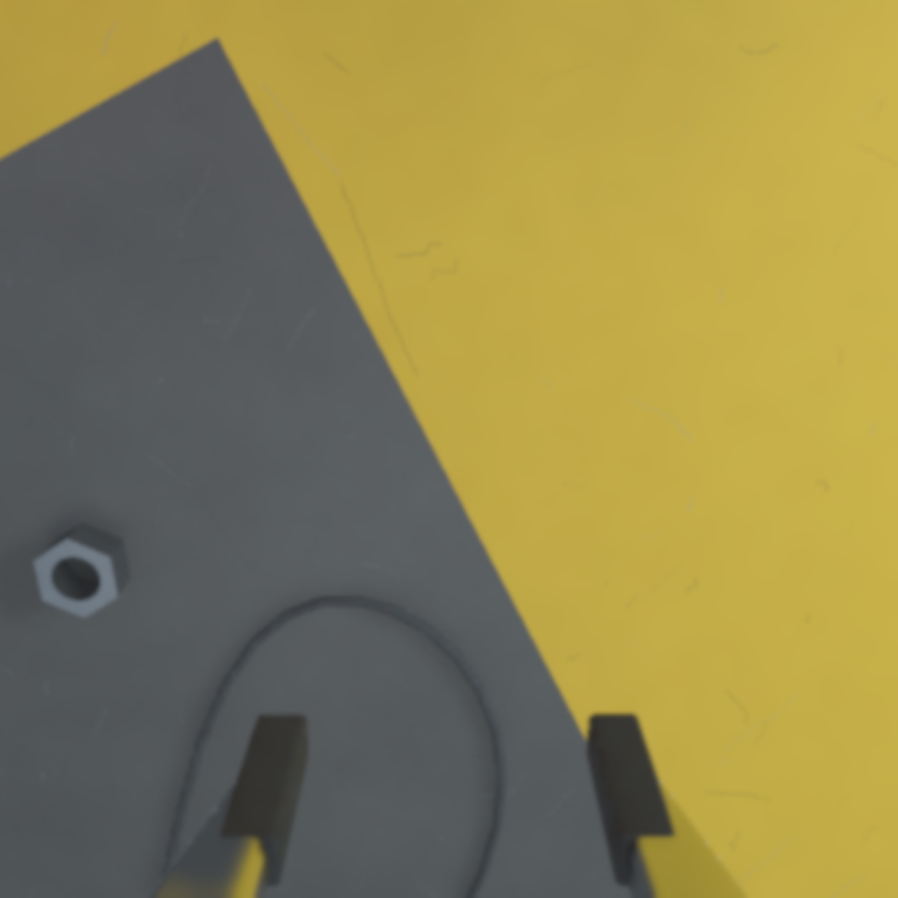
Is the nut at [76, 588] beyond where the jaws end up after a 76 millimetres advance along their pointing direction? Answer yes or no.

Yes.

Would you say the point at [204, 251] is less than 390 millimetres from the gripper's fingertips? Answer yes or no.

Yes.

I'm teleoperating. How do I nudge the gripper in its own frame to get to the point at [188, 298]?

Left: 81 millimetres / up: 48 millimetres / forward: 156 millimetres.

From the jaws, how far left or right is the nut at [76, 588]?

Left: 128 millimetres.

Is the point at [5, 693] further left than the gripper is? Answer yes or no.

Yes.

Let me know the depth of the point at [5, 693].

334 millimetres.

